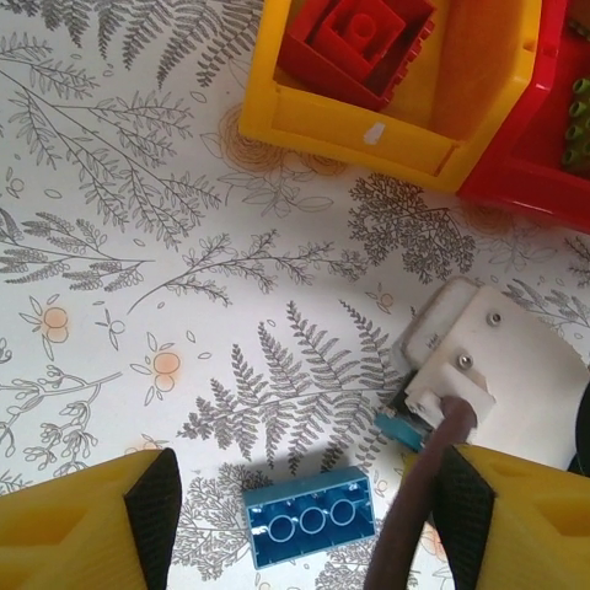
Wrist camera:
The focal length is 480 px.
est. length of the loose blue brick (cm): 6.3
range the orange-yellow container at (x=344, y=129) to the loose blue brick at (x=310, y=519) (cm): 19.4
